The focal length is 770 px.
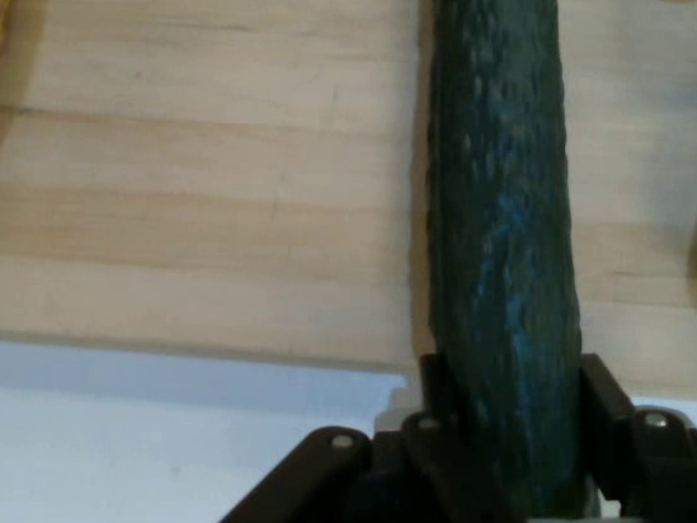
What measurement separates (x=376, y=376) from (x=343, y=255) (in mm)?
39

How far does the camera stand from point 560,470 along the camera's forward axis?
0.512 feet

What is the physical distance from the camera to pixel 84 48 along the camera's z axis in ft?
0.849

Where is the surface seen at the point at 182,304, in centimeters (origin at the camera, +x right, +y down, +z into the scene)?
(-5.2, 1.3, 24.2)

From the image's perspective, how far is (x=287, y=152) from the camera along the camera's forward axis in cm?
24.5

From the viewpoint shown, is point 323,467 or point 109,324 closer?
point 323,467

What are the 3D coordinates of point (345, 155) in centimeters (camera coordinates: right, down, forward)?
(-0.1, -3.4, 24.3)

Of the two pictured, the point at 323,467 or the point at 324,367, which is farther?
the point at 324,367

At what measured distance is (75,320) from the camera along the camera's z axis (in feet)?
0.804

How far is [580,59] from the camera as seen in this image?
24.0 centimetres

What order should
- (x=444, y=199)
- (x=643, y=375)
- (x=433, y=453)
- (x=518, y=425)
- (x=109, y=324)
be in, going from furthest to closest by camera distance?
1. (x=109, y=324)
2. (x=643, y=375)
3. (x=444, y=199)
4. (x=518, y=425)
5. (x=433, y=453)

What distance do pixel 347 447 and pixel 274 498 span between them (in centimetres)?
2.0

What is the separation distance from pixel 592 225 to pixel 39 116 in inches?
7.07

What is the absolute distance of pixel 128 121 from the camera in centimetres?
25.3

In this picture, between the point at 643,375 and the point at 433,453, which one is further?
the point at 643,375

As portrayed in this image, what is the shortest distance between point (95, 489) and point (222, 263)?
0.079 metres

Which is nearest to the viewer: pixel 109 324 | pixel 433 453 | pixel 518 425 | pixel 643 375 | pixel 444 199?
pixel 433 453

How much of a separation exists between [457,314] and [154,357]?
0.371ft

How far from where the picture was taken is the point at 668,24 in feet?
0.783

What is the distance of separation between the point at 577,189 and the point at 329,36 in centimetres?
9.3

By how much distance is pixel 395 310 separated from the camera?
9.21 inches

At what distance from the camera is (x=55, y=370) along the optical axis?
24.5 centimetres

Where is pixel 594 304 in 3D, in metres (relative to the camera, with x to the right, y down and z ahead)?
(0.073, 0.013, 0.226)
